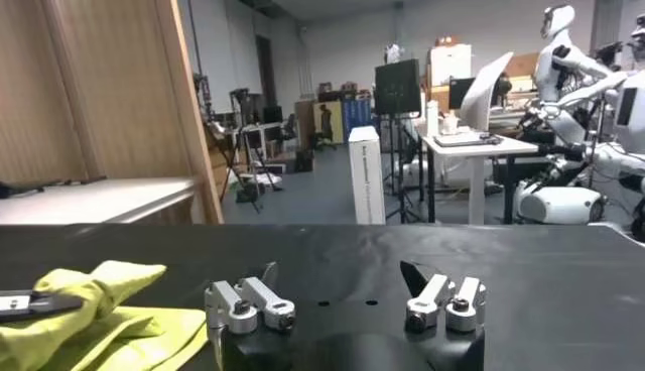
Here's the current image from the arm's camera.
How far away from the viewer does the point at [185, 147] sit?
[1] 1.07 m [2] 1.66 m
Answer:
2
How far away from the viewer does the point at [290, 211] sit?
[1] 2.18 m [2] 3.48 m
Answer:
2
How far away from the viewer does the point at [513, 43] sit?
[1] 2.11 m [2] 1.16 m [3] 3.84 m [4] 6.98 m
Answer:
4
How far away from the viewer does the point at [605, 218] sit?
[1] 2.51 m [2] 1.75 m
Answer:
1
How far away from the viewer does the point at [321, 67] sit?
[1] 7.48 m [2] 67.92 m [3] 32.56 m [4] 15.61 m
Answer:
1
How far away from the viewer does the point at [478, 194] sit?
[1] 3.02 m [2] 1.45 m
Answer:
2
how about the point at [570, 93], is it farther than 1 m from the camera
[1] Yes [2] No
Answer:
1
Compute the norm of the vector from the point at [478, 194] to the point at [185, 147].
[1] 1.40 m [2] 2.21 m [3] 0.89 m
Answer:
1
